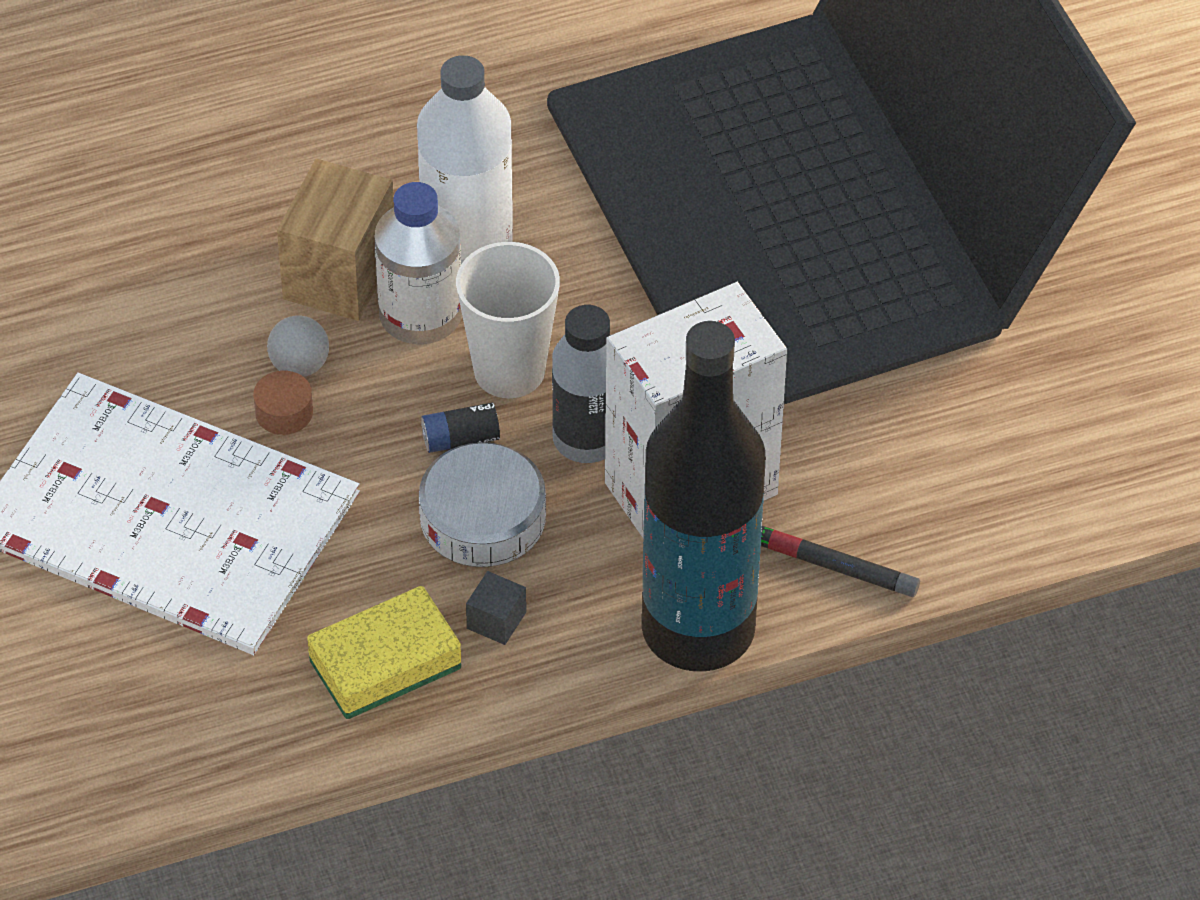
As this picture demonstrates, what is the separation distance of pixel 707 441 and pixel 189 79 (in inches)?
26.24

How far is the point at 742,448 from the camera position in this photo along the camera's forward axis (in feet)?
8.668

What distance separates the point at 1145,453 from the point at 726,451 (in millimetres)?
404

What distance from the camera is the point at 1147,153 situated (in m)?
3.076

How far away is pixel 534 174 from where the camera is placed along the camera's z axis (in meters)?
3.060

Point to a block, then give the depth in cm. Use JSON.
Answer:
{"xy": [333, 239], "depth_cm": 292.3}

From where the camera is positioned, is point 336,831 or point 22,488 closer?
point 22,488

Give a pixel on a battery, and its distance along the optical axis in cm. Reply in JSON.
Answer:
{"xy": [460, 427], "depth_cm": 289.0}

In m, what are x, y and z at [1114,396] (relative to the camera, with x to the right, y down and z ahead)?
(0.357, -0.037, 2.939)

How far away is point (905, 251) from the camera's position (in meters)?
3.002

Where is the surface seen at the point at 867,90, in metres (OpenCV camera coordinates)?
(0.195, -0.262, 3.087)

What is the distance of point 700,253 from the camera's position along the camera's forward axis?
300.0cm

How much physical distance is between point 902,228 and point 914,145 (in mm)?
67

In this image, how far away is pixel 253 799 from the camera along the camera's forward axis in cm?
273.4

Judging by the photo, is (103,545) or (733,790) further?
(733,790)

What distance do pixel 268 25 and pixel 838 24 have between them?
0.423 metres

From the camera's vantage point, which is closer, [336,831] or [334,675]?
[334,675]

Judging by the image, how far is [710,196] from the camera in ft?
9.949

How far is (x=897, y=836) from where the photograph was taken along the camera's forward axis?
3615 millimetres
